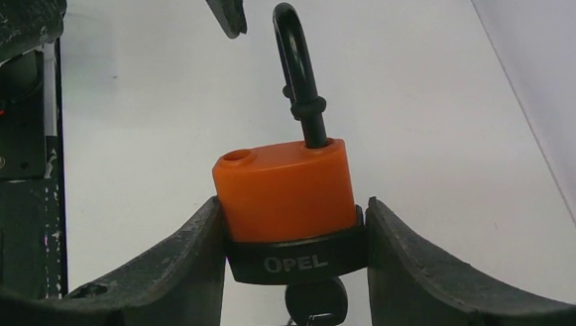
Q: which is deeper the point at column 187, row 69 or the point at column 37, row 161
Reply in plain English.
A: The point at column 187, row 69 is the farther one.
Q: Does the gap between the lens and the point at column 522, row 222 exceed 140 centimetres?
A: No.
Q: Report the depth value at the point at column 307, row 125. Reply in plain English.
A: Around 12.8 centimetres.
Q: i need the depth for the point at column 405, row 62
Reply in plain English.
A: I'd estimate 65.4 centimetres.
